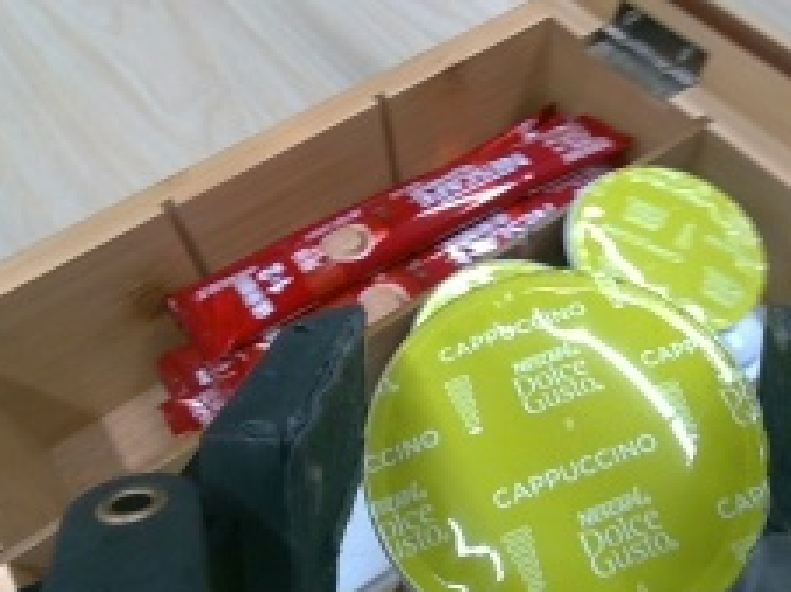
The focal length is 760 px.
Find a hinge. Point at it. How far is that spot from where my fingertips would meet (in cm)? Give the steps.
Where the fingertips would meet: pixel (555, 352), depth ≈ 11.2 cm
Hinge: pixel (635, 43), depth ≈ 24.7 cm
Forward = object depth - fingertip depth = 24.7 - 11.2 = 13.5 cm
Right of the fingertips ≈ 3.7 cm
Down from the fingertips ≈ -9.2 cm
Straight-line distance = √(forward² + right² + down²) = √(13.5² + 3.7² + (-9.2)²) = 16.8 cm
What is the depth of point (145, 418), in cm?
24.6
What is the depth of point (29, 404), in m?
0.222
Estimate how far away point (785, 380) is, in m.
0.091
